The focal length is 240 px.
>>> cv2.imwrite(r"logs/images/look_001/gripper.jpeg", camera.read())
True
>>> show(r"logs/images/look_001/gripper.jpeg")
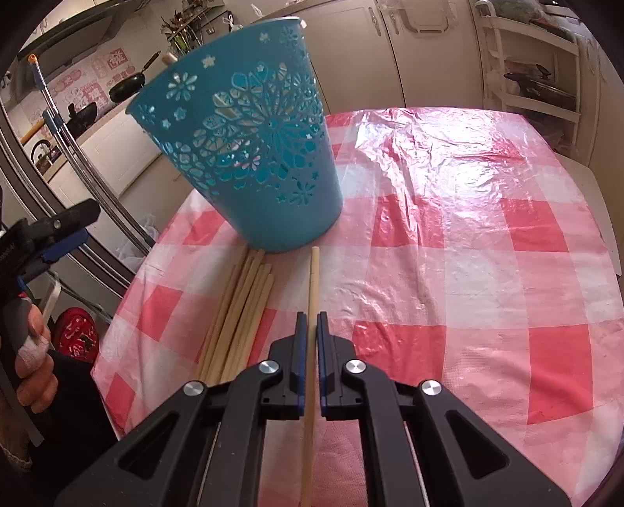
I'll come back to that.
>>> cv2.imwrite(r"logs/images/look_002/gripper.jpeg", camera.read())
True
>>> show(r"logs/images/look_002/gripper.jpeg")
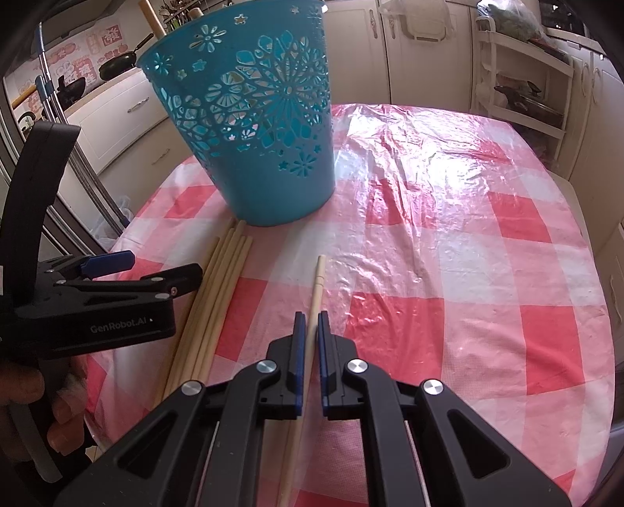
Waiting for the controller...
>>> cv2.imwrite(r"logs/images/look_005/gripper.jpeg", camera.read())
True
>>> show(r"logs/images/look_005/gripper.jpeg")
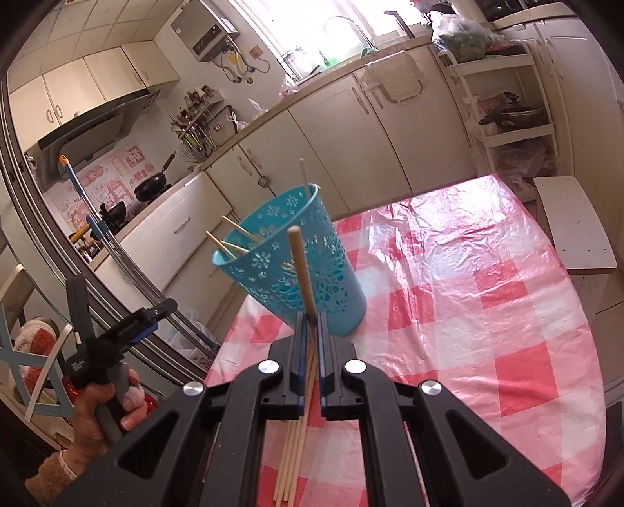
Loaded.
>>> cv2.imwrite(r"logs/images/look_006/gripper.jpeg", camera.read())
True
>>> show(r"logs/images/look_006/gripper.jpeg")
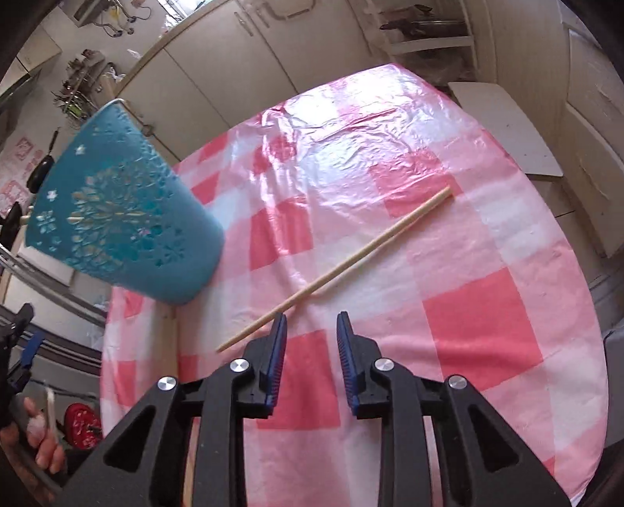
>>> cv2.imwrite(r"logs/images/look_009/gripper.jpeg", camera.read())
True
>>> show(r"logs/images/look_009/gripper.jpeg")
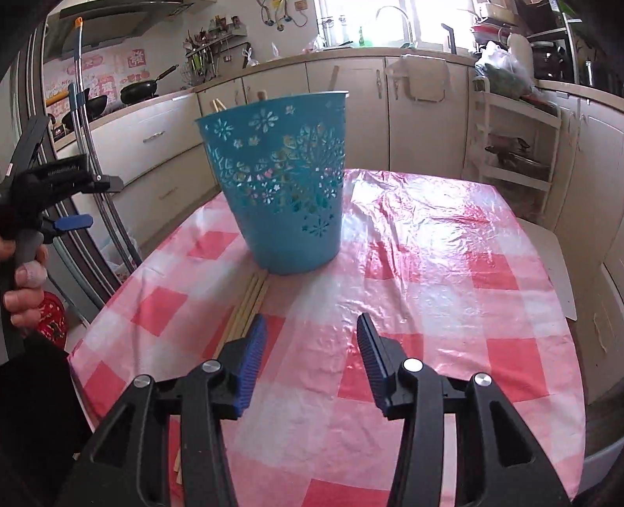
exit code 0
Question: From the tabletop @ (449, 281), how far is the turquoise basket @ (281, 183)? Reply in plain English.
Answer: The straight-line distance between the tabletop @ (449, 281) and the turquoise basket @ (281, 183) is 0.172 m.

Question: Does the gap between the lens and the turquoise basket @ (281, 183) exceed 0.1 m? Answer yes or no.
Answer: Yes.

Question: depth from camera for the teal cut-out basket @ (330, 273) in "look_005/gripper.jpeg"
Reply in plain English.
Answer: The depth at the teal cut-out basket @ (330, 273) in "look_005/gripper.jpeg" is 0.236 m.

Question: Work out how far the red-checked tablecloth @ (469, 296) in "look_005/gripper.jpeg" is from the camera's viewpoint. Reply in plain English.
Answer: The range from the camera to the red-checked tablecloth @ (469, 296) in "look_005/gripper.jpeg" is 0.216 m.

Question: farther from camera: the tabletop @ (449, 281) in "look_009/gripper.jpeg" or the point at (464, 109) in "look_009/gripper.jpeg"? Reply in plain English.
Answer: Between the point at (464, 109) in "look_009/gripper.jpeg" and the tabletop @ (449, 281) in "look_009/gripper.jpeg", the one that lies farther from the camera is the point at (464, 109) in "look_009/gripper.jpeg".

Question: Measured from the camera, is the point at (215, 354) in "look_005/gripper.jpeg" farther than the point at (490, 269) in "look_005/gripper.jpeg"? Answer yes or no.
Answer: Yes.

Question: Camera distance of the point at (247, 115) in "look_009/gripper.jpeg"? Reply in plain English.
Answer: The depth at the point at (247, 115) in "look_009/gripper.jpeg" is 0.133 m.

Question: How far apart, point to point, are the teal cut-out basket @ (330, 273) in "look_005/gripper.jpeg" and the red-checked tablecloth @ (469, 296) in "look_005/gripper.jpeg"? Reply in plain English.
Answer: The straight-line distance between the teal cut-out basket @ (330, 273) in "look_005/gripper.jpeg" and the red-checked tablecloth @ (469, 296) in "look_005/gripper.jpeg" is 0.155 m.

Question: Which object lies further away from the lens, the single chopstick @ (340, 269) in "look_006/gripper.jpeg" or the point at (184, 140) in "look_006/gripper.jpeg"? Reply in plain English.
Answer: Out of the single chopstick @ (340, 269) in "look_006/gripper.jpeg" and the point at (184, 140) in "look_006/gripper.jpeg", the one further from the camera is the point at (184, 140) in "look_006/gripper.jpeg".

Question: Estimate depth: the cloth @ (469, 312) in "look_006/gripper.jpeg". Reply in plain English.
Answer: From the look of it, the cloth @ (469, 312) in "look_006/gripper.jpeg" is 0.101 m from the camera.

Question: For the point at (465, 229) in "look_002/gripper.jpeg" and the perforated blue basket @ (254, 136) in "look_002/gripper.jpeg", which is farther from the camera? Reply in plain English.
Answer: Of the point at (465, 229) in "look_002/gripper.jpeg" and the perforated blue basket @ (254, 136) in "look_002/gripper.jpeg", the camera is farther from the point at (465, 229) in "look_002/gripper.jpeg".

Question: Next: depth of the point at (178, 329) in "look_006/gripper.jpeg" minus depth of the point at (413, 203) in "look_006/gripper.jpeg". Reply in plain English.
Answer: Behind the point at (413, 203) in "look_006/gripper.jpeg", at a greater camera distance, sits the point at (178, 329) in "look_006/gripper.jpeg", by 0.038 m.

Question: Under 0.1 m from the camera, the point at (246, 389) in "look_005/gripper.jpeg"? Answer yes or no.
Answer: Yes.

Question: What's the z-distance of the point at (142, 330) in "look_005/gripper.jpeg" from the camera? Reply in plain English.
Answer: From where the picture was taken, the point at (142, 330) in "look_005/gripper.jpeg" is about 0.197 m away.

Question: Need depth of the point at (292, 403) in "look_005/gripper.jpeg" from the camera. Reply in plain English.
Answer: The depth of the point at (292, 403) in "look_005/gripper.jpeg" is 0.065 m.

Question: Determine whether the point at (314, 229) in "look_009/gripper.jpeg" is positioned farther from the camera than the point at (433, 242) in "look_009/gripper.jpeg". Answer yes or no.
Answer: No.

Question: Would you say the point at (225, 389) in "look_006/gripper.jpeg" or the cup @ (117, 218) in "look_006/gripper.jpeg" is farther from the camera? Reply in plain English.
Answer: Ranking the point at (225, 389) in "look_006/gripper.jpeg" and the cup @ (117, 218) in "look_006/gripper.jpeg" by depth, the farther comes out as the cup @ (117, 218) in "look_006/gripper.jpeg".

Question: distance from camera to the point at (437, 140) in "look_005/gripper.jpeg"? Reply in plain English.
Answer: The point at (437, 140) in "look_005/gripper.jpeg" lies at roughly 0.904 m from the camera.

